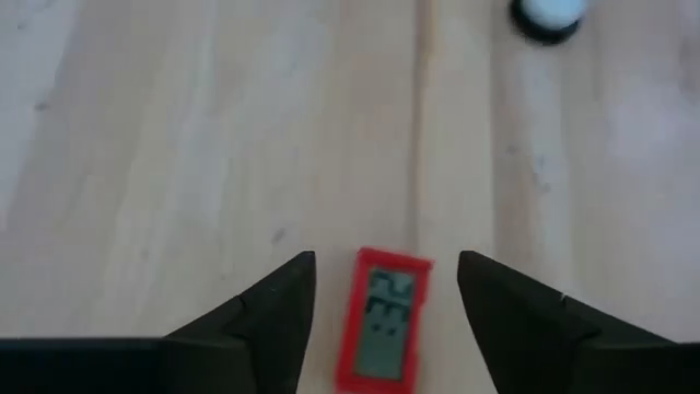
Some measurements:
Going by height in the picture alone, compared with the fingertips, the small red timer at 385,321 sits lower.
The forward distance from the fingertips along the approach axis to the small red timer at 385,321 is 2.9 centimeters.
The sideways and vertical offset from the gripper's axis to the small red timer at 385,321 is 0.4 centimeters right and 4.6 centimeters down.
